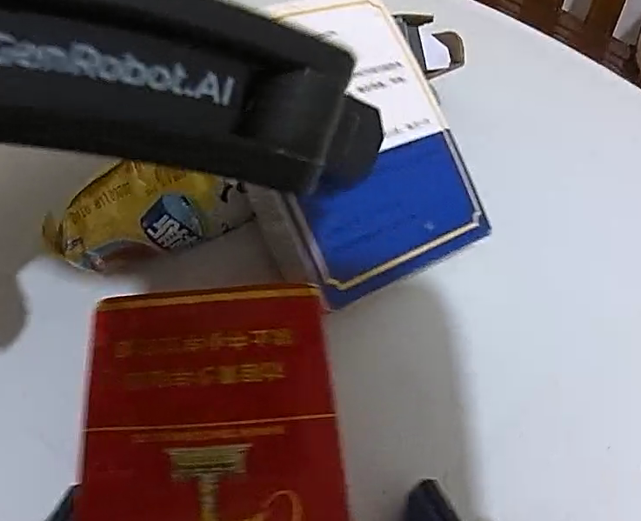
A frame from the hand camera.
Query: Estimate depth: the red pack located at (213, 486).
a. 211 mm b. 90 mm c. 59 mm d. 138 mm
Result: b
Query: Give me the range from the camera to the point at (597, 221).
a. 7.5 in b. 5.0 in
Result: a
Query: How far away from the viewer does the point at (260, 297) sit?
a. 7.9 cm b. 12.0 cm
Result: b
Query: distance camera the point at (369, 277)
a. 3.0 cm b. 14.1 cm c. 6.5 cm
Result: b
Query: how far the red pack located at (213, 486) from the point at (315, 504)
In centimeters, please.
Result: 1.9 cm
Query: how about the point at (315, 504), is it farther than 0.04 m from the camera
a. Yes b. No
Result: a
